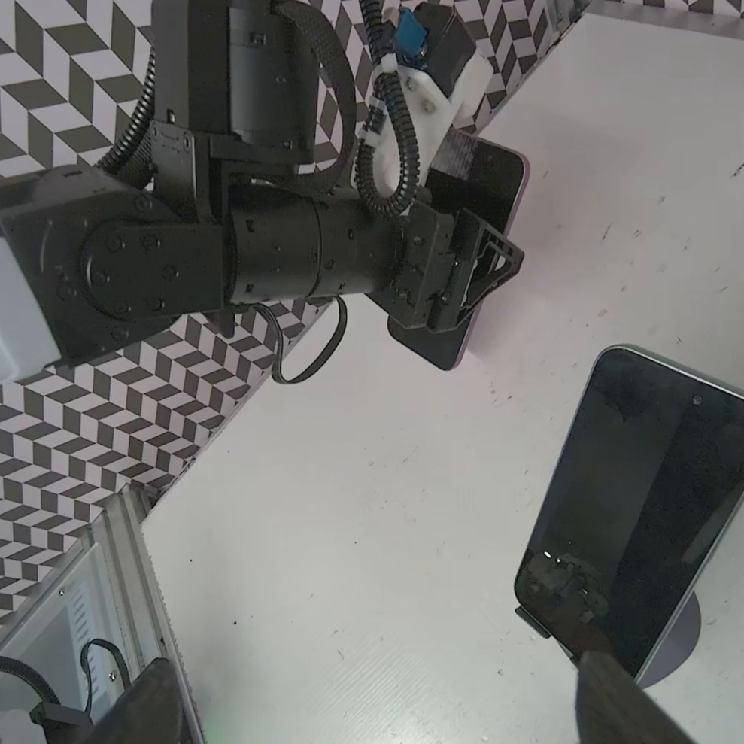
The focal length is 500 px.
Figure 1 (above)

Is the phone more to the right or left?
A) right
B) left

A

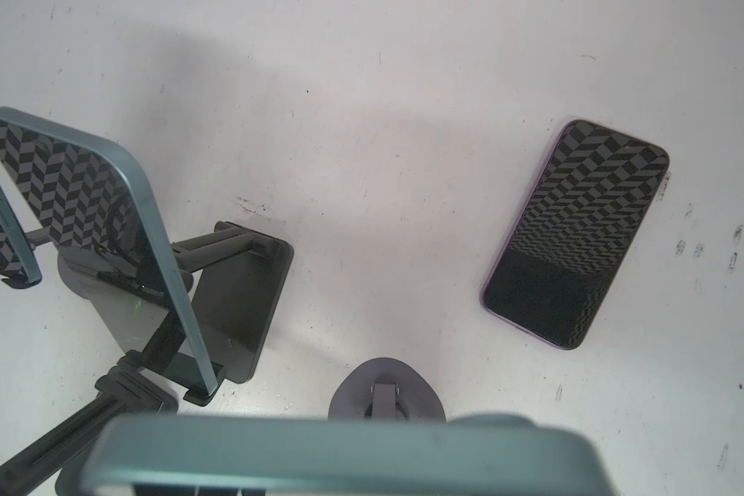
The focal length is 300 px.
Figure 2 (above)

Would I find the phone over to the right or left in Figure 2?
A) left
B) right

B

